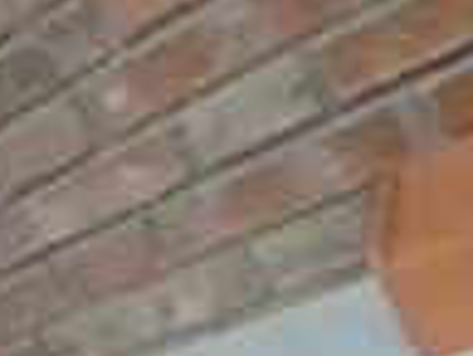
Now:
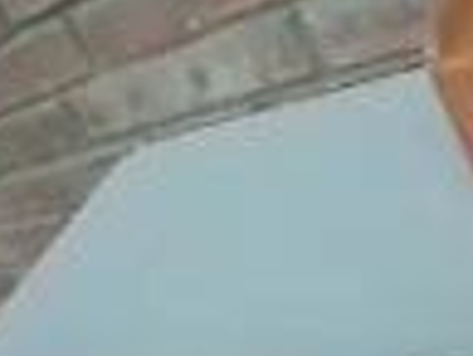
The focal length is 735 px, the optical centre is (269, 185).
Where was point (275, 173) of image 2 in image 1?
out of view
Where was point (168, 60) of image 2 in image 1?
[137, 297]
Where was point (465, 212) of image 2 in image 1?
out of view
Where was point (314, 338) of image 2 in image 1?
out of view
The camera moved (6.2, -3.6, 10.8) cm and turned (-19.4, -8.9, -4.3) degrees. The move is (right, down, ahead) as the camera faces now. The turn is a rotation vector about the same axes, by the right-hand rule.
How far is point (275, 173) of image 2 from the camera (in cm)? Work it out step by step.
In image 1: out of view, so can't triangulate
Estimated depth ≈ 44.9 cm
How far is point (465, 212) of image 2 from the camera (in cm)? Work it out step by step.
In image 1: out of view, so can't triangulate
Estimated depth ≈ 32.3 cm
